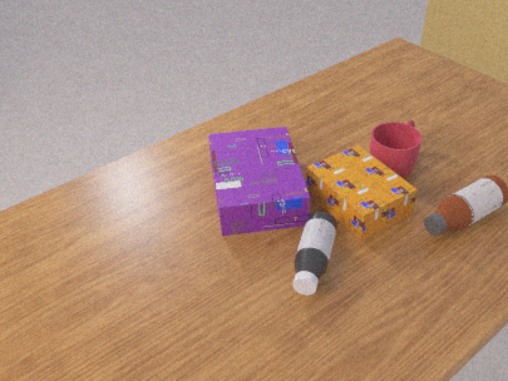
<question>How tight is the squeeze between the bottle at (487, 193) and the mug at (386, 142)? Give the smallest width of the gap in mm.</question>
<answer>~90mm</answer>
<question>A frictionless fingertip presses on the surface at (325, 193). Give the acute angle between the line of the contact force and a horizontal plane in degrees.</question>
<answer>~1°</answer>
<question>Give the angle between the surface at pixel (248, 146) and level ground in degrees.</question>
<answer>~0°</answer>
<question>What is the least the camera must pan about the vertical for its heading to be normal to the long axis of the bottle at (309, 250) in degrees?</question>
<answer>~74°</answer>
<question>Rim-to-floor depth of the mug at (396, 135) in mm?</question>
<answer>~56mm</answer>
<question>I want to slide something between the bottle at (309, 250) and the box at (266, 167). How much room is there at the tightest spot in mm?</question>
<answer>~12mm</answer>
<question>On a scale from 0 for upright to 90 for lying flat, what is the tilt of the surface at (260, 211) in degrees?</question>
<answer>~0°</answer>
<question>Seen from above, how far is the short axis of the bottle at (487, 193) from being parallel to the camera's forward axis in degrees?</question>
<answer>~33°</answer>
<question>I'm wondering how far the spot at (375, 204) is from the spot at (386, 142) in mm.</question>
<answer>~192mm</answer>
